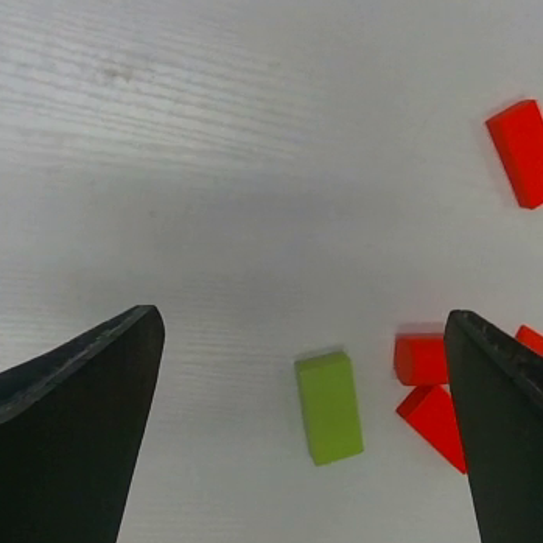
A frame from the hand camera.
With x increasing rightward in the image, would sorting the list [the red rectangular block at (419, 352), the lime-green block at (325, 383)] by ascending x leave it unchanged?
no
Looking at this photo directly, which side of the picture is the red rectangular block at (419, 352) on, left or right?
right
